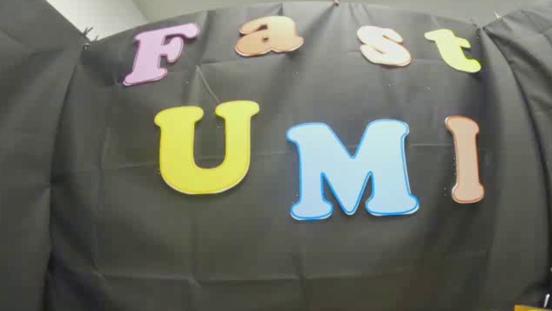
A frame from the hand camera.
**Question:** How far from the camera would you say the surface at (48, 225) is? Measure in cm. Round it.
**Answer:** 77 cm

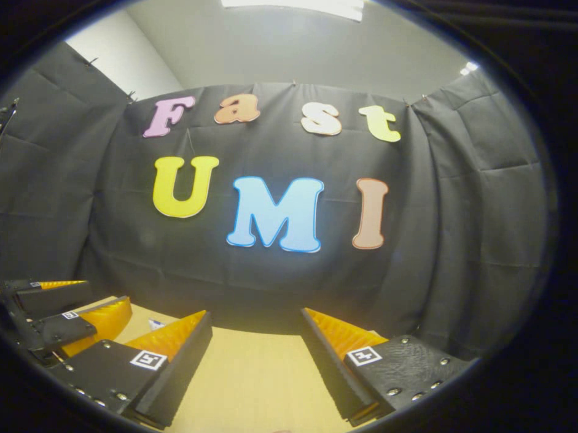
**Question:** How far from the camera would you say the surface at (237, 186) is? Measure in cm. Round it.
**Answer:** 83 cm

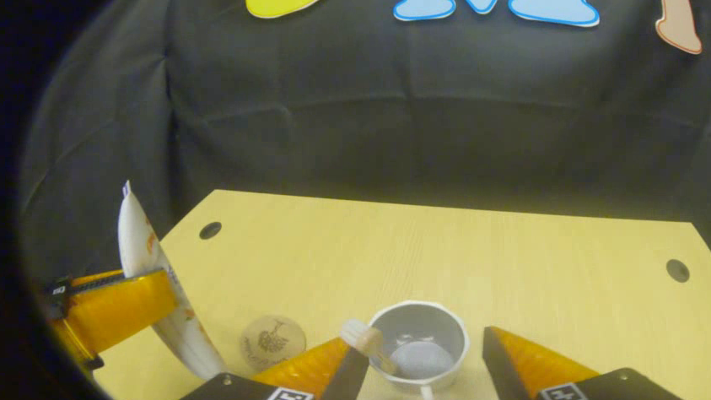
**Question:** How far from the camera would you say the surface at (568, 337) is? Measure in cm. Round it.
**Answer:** 19 cm

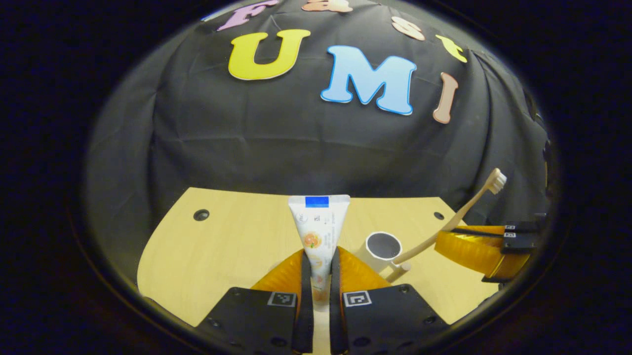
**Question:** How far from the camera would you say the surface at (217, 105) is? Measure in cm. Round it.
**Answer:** 50 cm

